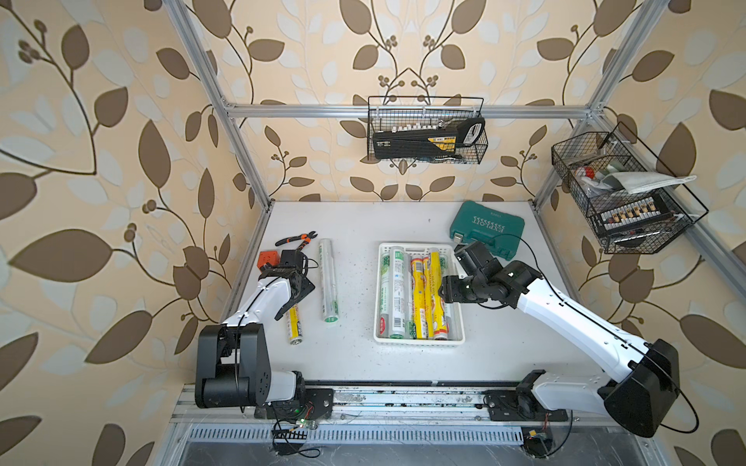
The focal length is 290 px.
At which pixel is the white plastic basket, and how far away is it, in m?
(409, 311), 0.876 m
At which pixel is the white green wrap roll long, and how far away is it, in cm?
(397, 313), 83.3 cm
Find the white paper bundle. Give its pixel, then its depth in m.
(634, 182), 0.644 m
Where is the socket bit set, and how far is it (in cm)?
(646, 210), 66.8 cm
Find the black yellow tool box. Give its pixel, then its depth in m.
(444, 138), 0.822 m
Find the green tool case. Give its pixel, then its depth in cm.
(500, 233), 106.7 cm
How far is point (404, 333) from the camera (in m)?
0.816
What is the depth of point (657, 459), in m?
0.688
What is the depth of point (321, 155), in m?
1.086
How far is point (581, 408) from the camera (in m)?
0.541
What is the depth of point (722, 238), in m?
0.588
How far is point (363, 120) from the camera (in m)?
0.970
